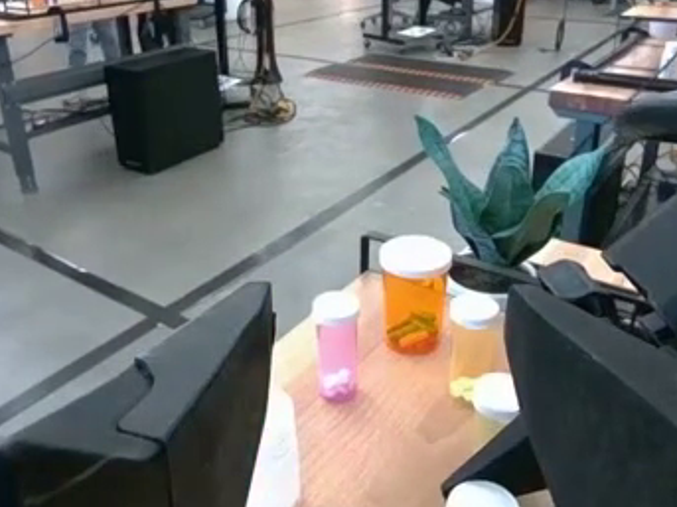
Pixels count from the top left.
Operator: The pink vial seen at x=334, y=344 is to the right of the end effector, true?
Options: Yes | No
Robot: No
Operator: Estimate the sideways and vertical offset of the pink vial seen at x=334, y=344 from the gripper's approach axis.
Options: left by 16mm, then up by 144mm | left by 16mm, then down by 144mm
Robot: left by 16mm, then down by 144mm
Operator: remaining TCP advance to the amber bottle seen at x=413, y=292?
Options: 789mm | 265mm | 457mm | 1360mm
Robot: 265mm
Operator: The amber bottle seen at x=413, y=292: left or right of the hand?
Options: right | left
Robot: right
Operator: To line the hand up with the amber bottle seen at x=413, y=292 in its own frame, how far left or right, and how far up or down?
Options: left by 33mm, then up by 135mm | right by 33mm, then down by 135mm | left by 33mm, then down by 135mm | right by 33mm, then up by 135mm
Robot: right by 33mm, then down by 135mm
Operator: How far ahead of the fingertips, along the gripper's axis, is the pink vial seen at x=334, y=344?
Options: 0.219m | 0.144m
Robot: 0.219m
